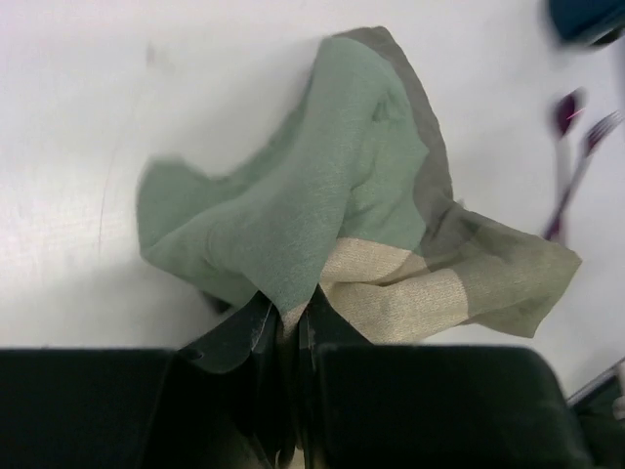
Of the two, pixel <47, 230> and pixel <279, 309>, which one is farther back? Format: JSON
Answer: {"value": "pixel <47, 230>"}
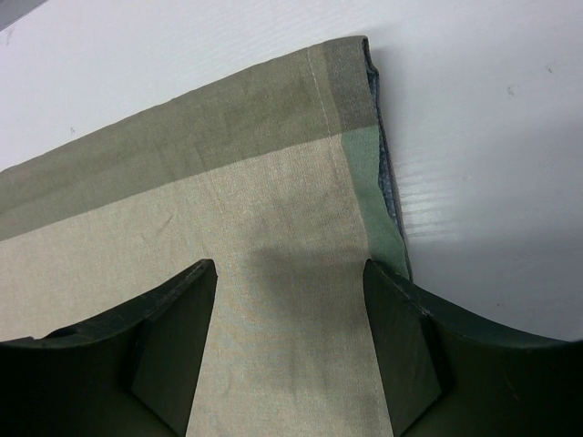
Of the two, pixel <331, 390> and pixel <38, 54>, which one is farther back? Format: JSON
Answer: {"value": "pixel <38, 54>"}
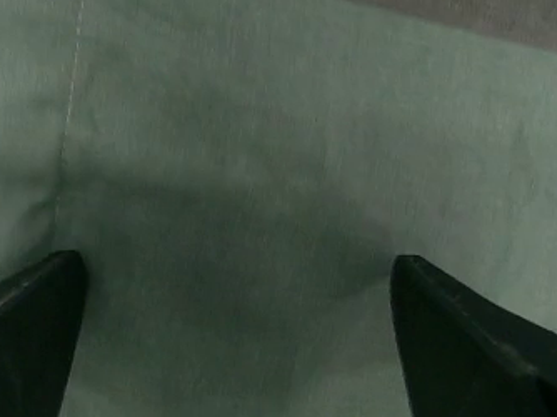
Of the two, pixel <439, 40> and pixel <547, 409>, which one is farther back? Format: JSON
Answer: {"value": "pixel <439, 40>"}
